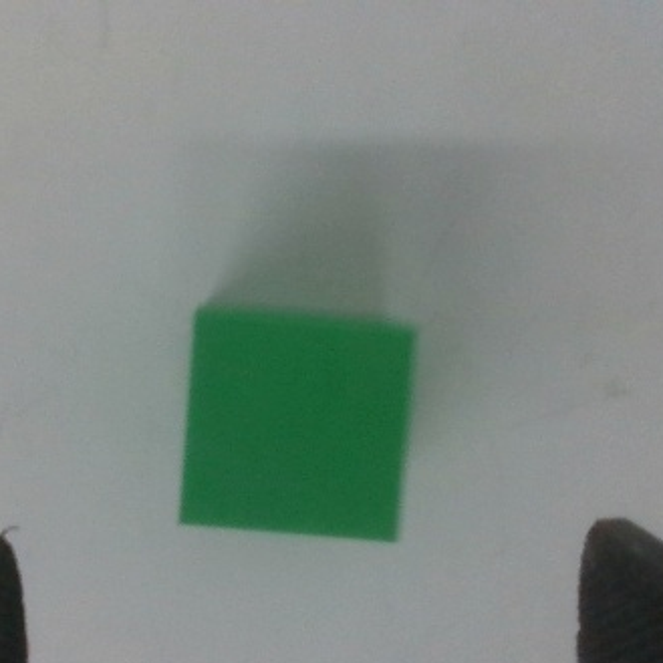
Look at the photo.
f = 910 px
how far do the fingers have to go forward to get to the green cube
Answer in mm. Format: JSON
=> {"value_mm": 84}
